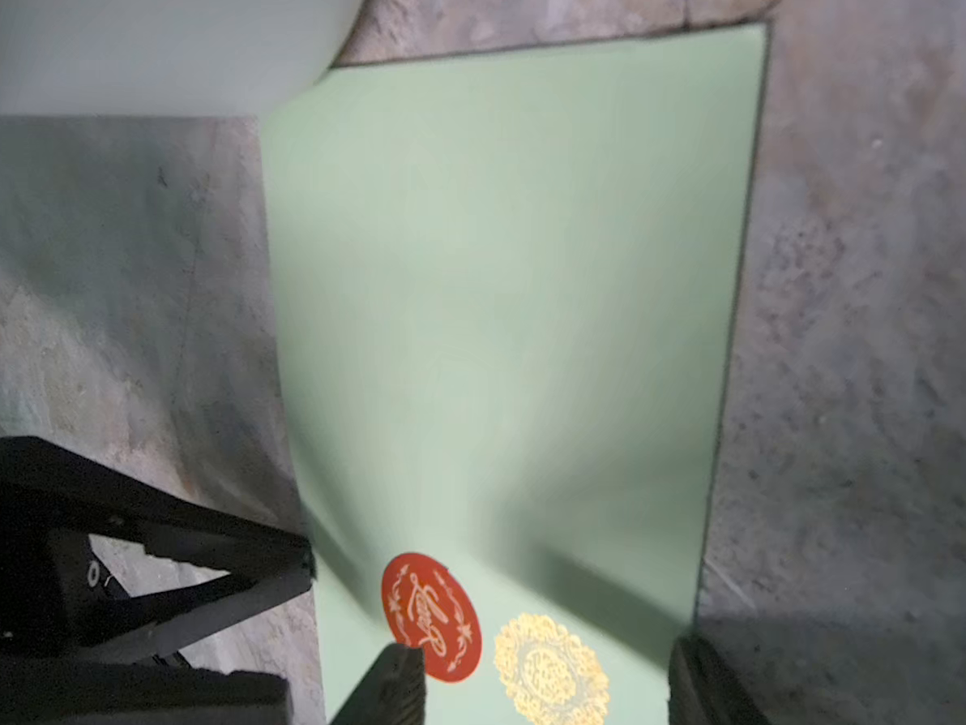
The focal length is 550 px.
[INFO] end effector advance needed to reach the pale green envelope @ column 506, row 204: 2.9cm.
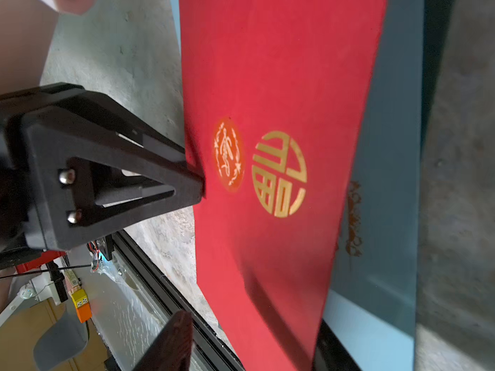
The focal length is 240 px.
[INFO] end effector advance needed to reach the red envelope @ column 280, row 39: 1.9cm.
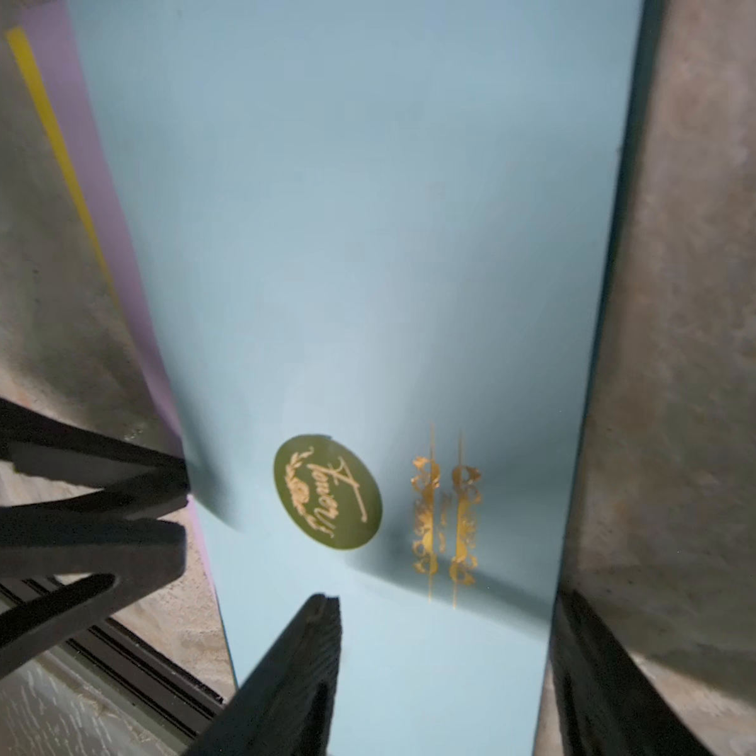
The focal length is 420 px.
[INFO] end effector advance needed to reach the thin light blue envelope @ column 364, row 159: 2.2cm.
